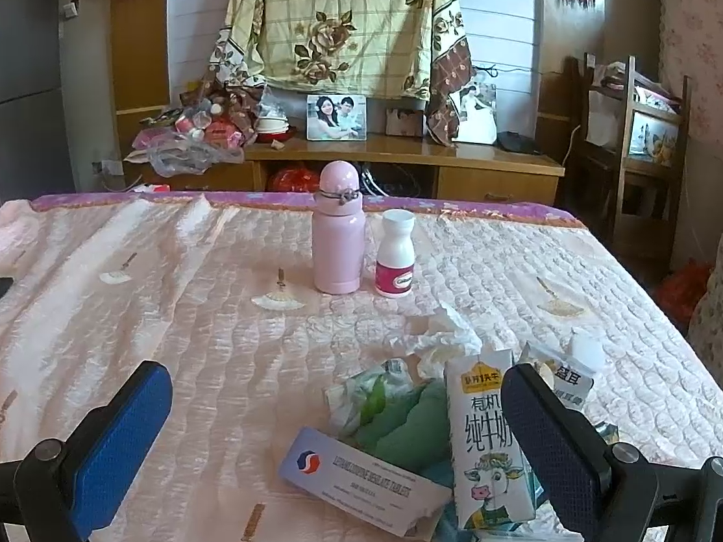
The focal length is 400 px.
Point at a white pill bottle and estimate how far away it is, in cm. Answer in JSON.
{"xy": [396, 263], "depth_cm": 49.6}
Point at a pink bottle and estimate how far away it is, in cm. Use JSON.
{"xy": [339, 229], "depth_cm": 48.2}
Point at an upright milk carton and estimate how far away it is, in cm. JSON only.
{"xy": [485, 453], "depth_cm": 21.0}
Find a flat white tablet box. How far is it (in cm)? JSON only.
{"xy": [362, 481], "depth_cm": 24.8}
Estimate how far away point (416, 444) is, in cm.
27.1
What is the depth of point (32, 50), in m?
1.206
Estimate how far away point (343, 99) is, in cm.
161.7
